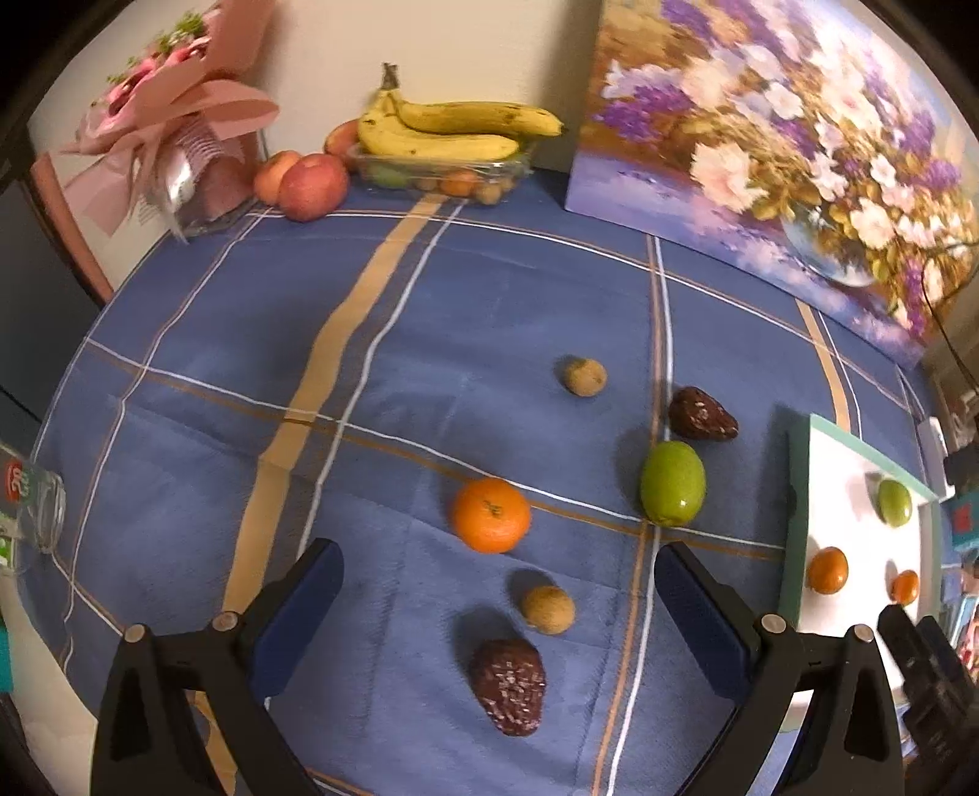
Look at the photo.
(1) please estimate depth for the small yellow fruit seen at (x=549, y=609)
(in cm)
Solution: about 16.5 cm
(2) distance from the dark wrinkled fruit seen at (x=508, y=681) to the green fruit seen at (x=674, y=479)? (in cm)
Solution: about 13.1 cm
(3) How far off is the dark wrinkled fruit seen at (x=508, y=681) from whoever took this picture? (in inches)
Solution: about 5.6 in
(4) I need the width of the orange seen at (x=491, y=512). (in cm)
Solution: about 3.7 cm
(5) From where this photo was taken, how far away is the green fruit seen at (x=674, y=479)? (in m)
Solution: about 0.183 m
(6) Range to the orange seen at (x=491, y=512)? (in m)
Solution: about 0.174 m
